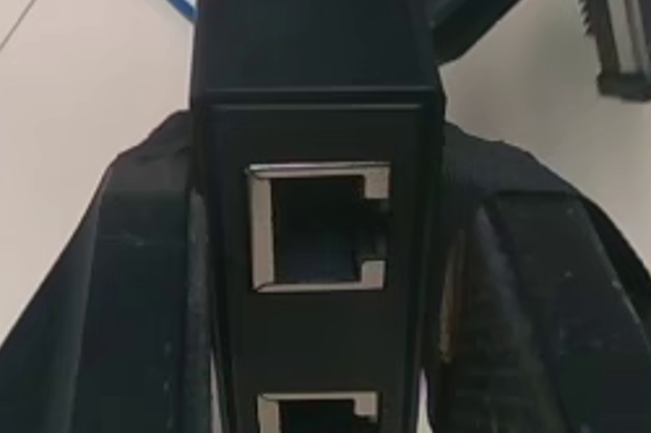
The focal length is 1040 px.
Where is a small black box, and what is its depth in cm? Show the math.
Pixel: (311, 66)
Edge pixels: (196, 182), (438, 173)
Apparent span = √((438 - 196)² + (182 - 173)²) = 242 px
Real span ≈ 2.0 cm
Distance from the camera = focal length · real span / apparent span = 1040 · 2.0 / 242 = 8.6 cm
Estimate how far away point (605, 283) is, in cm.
6.9
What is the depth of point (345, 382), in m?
0.093
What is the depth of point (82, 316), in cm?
6.7
